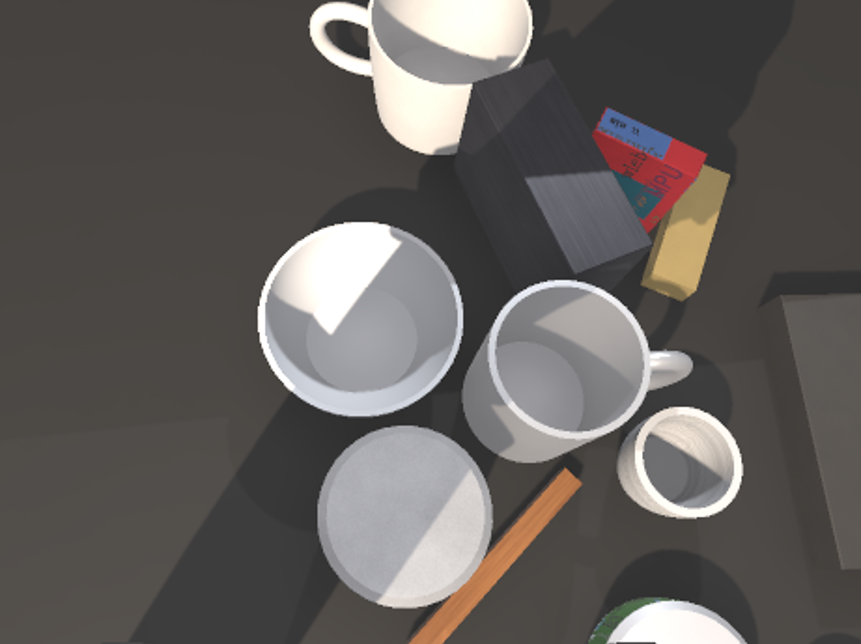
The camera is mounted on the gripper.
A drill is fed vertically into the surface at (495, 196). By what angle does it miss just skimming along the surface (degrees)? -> 0
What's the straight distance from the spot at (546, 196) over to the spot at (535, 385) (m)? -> 0.120
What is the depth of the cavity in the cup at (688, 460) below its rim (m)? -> 0.043
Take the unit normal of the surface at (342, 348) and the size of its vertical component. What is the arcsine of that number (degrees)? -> 90
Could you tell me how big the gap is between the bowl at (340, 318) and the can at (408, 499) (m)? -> 0.016
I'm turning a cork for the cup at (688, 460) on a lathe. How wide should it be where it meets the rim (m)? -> 0.048
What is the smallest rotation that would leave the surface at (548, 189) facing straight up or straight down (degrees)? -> 0
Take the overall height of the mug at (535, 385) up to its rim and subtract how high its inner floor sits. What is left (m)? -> 0.095
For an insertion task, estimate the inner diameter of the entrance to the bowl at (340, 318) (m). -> 0.105
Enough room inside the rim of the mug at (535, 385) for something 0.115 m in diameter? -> Nope.
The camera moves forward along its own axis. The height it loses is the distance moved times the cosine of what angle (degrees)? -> 19
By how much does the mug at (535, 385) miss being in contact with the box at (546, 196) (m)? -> 0.005
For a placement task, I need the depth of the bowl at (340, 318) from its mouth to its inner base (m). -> 0.046
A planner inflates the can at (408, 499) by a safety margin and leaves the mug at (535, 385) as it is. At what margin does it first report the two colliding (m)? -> 0.030
